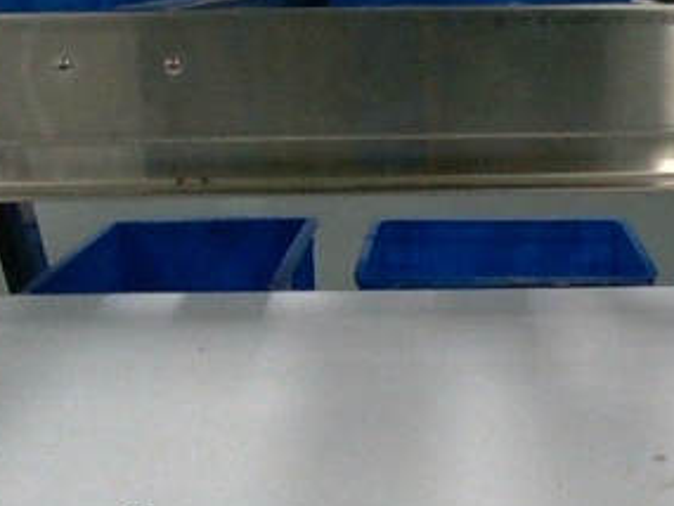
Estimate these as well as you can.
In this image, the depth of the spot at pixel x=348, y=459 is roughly 45.5 centimetres.
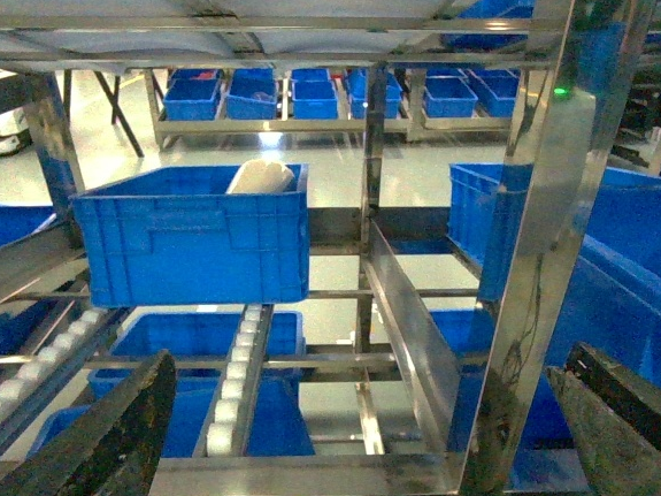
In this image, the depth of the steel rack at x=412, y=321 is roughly 60.4 centimetres.
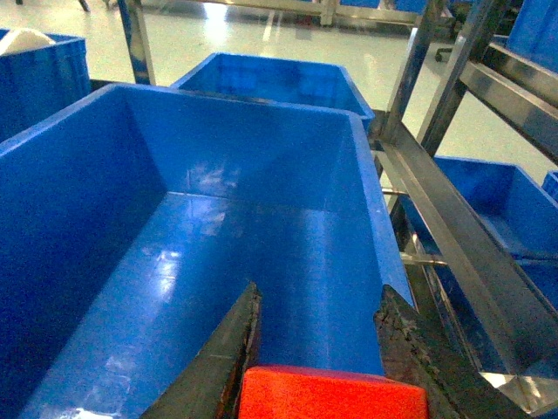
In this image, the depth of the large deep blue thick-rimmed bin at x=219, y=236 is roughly 50.8 centimetres.
